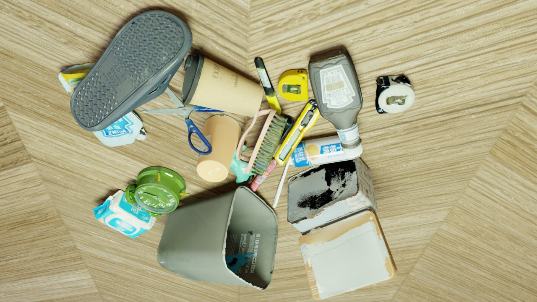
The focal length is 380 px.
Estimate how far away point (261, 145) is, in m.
0.71
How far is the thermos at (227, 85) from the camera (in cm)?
67.6
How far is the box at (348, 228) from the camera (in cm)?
78.0
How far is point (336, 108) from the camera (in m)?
0.66
